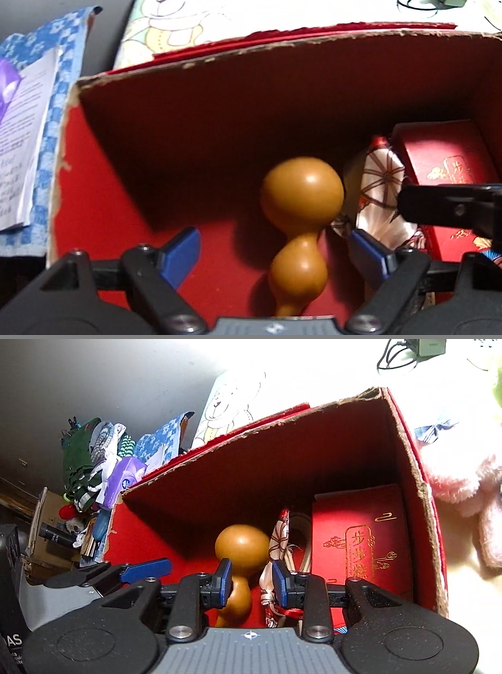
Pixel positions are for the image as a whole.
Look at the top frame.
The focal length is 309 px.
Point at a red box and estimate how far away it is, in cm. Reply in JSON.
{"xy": [73, 172], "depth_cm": 13.3}
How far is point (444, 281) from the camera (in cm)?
8.6
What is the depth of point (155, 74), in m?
0.152
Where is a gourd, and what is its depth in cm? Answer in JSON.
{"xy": [301, 235], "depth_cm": 20.0}
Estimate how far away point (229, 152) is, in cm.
23.9
